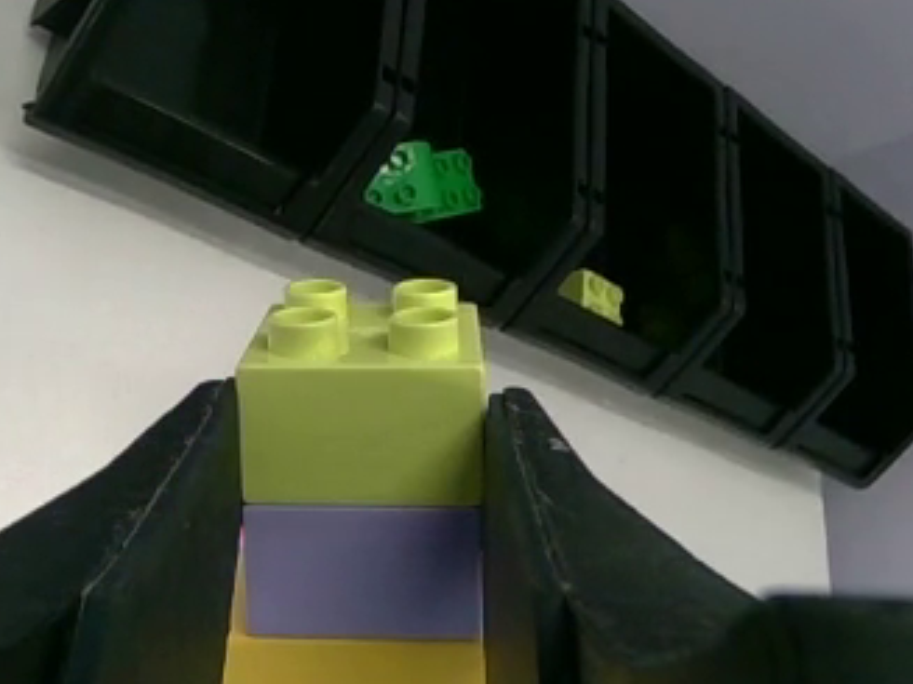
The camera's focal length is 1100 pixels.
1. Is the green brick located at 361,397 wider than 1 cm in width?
yep
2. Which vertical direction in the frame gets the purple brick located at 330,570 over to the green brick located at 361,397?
up
